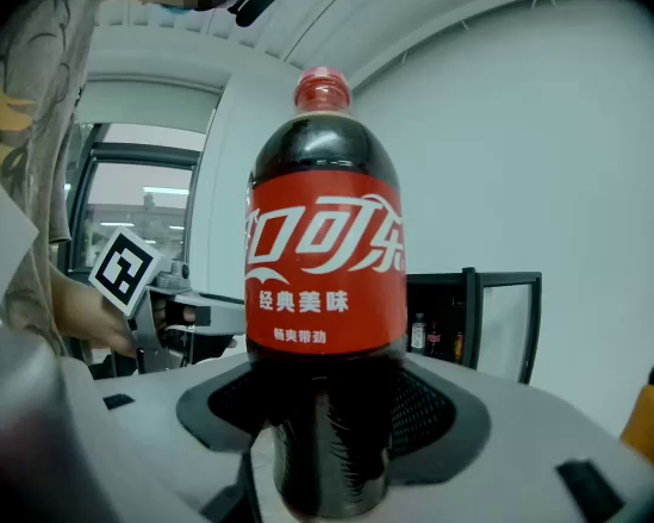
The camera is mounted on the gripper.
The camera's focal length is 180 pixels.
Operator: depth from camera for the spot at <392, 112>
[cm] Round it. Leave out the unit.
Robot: 107
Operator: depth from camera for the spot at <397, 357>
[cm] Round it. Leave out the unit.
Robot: 8
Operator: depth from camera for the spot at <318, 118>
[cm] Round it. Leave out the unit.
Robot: 8
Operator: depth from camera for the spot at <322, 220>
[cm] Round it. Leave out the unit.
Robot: 7
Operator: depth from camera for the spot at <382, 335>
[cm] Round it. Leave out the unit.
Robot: 7
